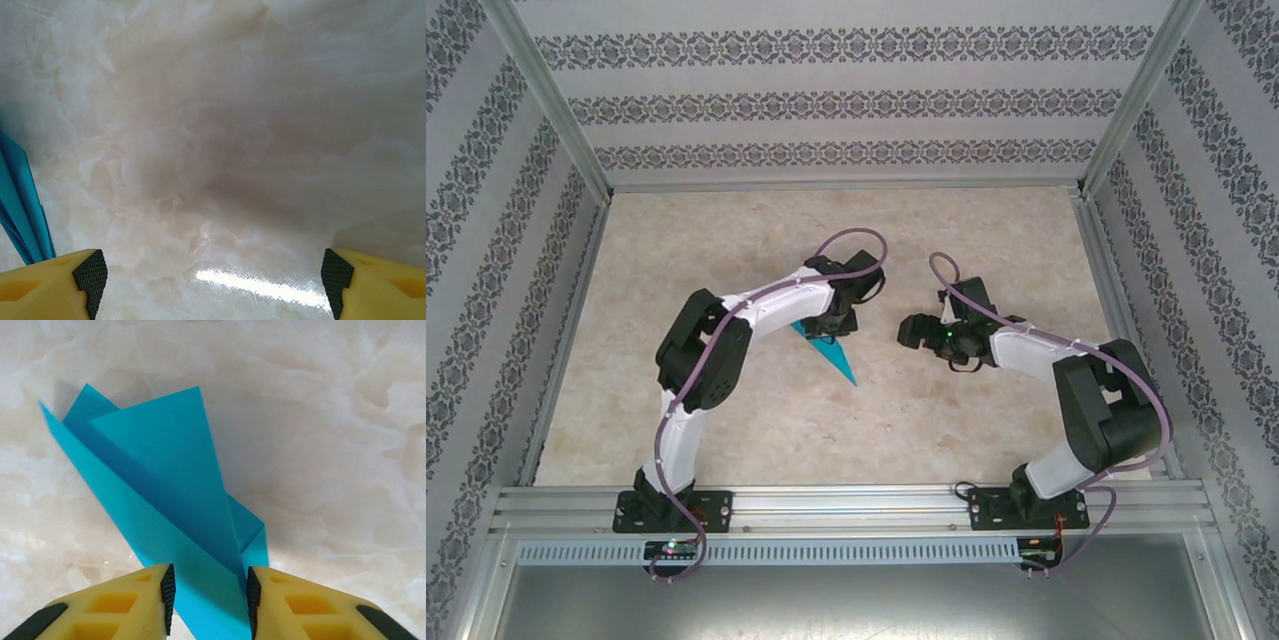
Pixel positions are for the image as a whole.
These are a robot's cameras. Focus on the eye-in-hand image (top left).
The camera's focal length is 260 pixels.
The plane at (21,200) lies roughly 179mm from the fingertips.
